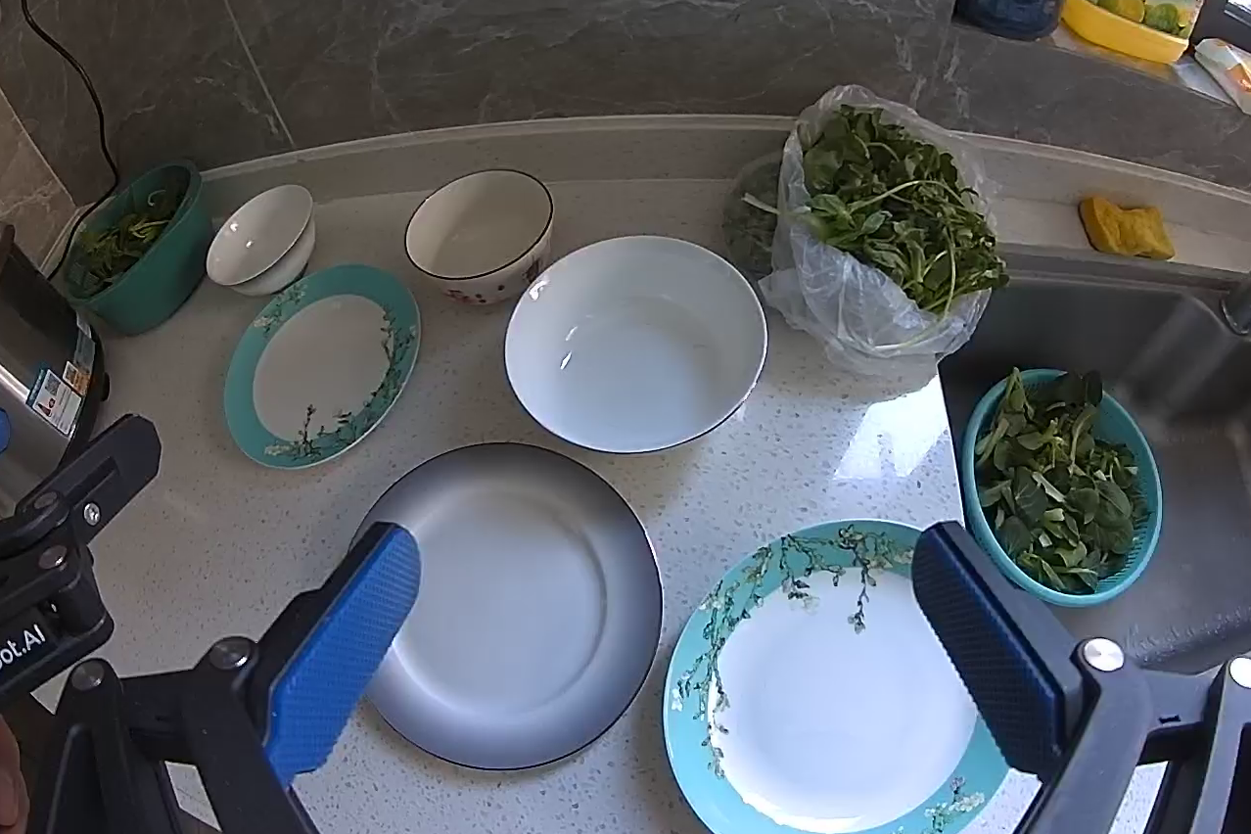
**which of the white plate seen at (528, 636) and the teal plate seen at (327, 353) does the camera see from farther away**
The teal plate

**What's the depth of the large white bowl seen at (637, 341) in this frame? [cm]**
41.8 cm

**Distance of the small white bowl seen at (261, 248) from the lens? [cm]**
46.7 cm

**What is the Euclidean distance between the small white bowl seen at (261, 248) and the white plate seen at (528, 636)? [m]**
0.424 m

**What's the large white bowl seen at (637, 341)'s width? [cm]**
15.8 cm

